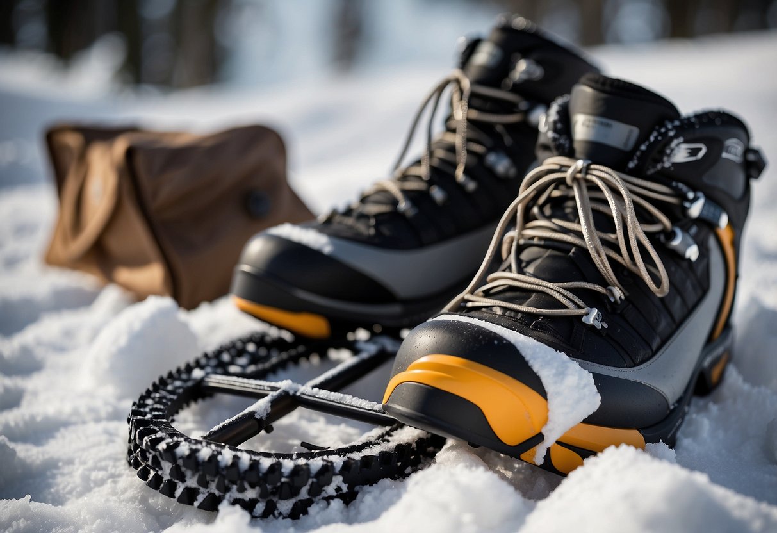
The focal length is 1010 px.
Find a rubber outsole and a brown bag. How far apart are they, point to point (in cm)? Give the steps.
Rubber outsole: at (485, 430), depth ≈ 57.1 cm
Brown bag: at (167, 205), depth ≈ 99.3 cm
Gap across the image ≈ 31.1 cm
Depth gap = 99.3 − 57.1 = 42.2 cm
Total distance = √(gap across the image² + depth gap²) = √(31.1² + 42.2²) = 52.4 cm
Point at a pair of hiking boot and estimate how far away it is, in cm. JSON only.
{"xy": [547, 260], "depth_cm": 64.8}
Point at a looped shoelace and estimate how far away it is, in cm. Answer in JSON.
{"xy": [576, 234], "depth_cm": 65.7}
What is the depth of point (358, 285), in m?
0.789
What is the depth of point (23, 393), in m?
0.777
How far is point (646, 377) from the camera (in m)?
0.619
